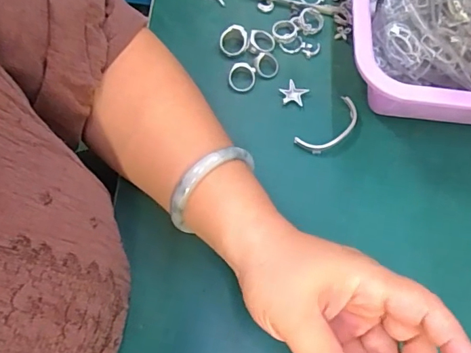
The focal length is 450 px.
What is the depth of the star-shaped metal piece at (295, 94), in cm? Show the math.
Opposite edges: (278, 90), (302, 100)
Real size ≈ 2.3 cm
Size in pixels = √((302 − 278)² + (100 − 90)²) = 26 px
Distance = focal length × real size / size in pixels = 450 × 2.3 / 26 = 39.8 cm
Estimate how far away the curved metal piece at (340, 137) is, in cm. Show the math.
Opposite edges: (300, 147), (353, 102)
Real size ≈ 5.9 cm
Size in pixels = √((353 − 300)² + (147 − 102)²) = 70 px
Distance = focal length × real size / size in pixels = 450 × 5.9 / 70 = 37.9 cm
